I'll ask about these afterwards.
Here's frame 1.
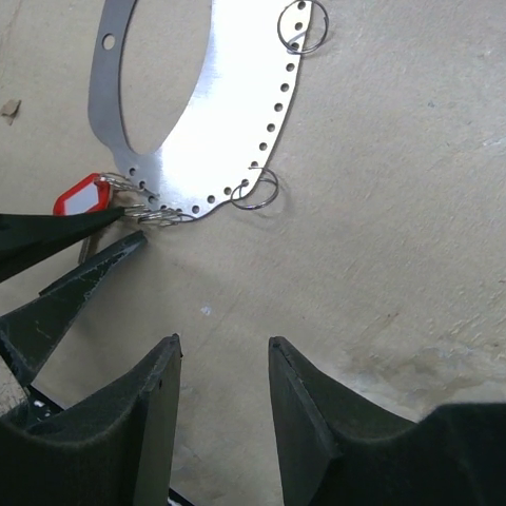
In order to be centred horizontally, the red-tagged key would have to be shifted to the right.
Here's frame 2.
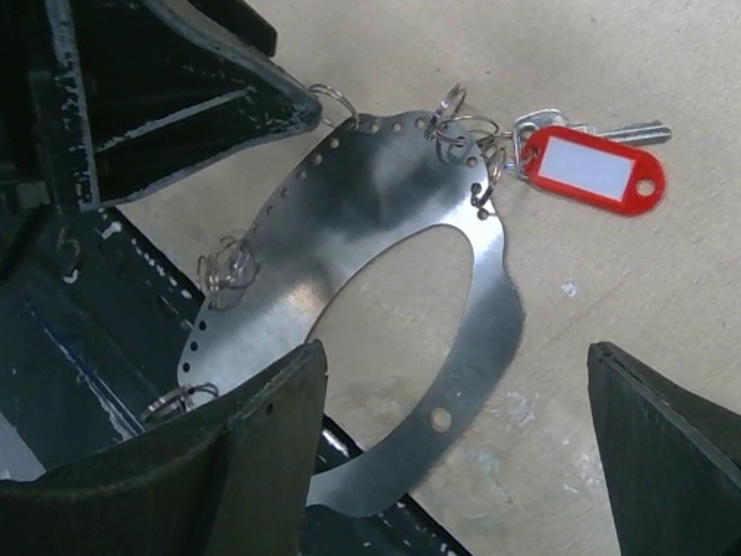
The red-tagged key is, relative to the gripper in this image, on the right.
